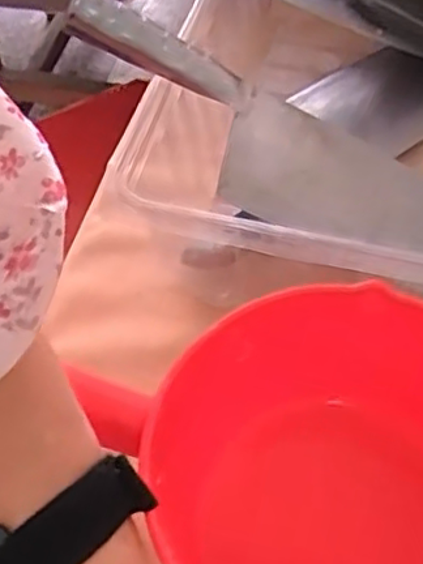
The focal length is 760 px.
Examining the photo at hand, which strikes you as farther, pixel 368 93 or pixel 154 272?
pixel 368 93

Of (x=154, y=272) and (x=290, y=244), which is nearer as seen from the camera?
(x=290, y=244)

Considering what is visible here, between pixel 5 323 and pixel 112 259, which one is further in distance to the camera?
pixel 112 259

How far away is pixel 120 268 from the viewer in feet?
1.655

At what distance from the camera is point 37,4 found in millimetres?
842

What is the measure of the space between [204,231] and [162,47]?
4.68 inches

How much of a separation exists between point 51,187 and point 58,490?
0.096m

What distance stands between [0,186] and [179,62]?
0.705 feet

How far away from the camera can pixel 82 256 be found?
0.517m

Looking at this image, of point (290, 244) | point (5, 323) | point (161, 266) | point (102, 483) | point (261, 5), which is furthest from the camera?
point (261, 5)

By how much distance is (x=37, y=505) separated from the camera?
9.36 inches

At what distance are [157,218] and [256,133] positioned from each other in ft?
0.285

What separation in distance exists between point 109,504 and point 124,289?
0.259 meters

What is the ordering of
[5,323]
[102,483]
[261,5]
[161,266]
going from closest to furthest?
[5,323]
[102,483]
[161,266]
[261,5]

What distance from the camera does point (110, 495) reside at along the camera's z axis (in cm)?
25.4

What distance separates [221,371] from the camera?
0.388 m

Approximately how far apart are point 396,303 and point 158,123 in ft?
0.580

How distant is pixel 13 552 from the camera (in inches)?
9.17

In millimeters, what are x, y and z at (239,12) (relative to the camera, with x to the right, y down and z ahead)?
(22, -212, 589)

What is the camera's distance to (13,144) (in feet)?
0.811

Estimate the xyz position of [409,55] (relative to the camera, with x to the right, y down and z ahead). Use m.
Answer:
(0.154, -0.176, 0.581)

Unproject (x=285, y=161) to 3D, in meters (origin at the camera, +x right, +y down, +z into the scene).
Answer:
(0.044, -0.072, 0.449)

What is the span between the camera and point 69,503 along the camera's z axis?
9.56 inches
